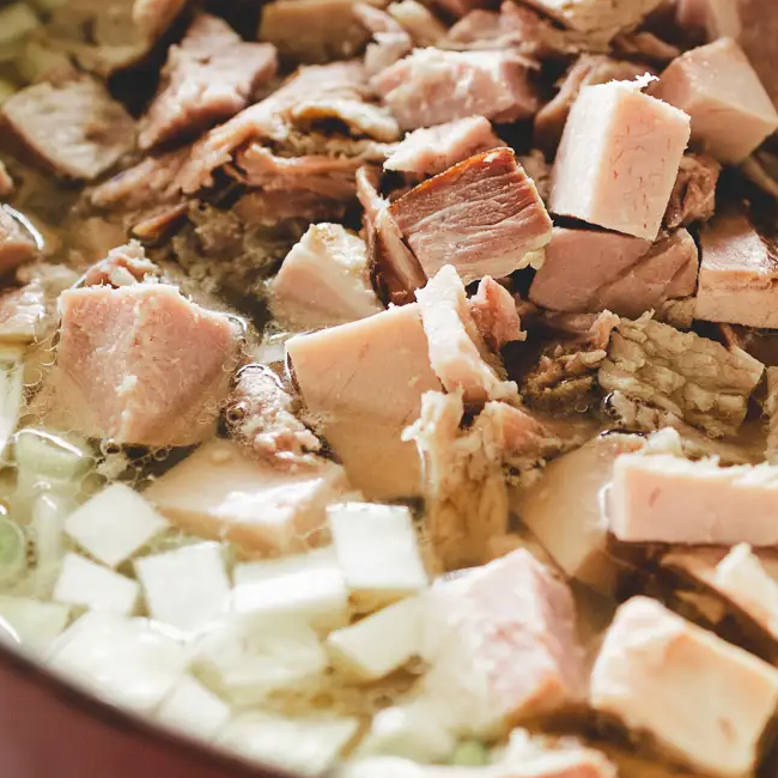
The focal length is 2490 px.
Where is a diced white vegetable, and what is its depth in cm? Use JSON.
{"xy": [290, 740], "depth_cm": 33.1}
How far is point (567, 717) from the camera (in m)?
0.332
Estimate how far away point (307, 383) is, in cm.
37.1
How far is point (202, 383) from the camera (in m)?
0.376
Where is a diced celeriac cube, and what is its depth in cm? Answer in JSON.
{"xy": [120, 660], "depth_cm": 33.7}
